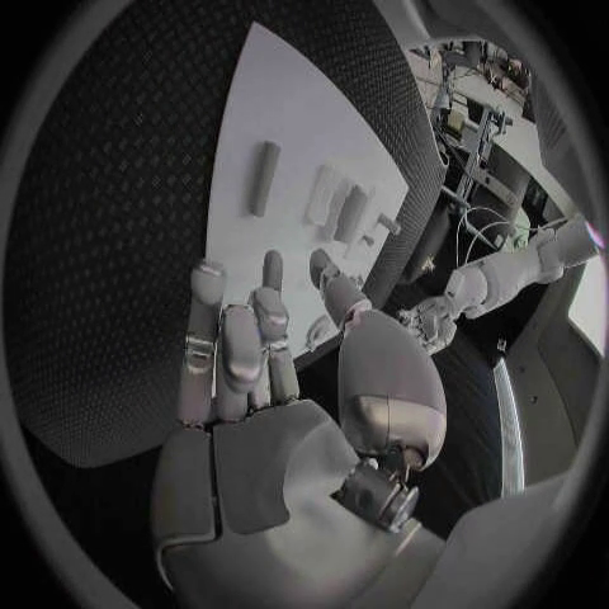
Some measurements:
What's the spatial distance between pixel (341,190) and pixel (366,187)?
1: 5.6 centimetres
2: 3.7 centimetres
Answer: 1
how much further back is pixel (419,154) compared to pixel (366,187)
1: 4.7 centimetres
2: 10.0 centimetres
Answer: 1
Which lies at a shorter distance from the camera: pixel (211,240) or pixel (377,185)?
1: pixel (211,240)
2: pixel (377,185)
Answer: 1
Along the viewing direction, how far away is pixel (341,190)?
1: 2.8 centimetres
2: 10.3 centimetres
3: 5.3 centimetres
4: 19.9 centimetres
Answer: 4
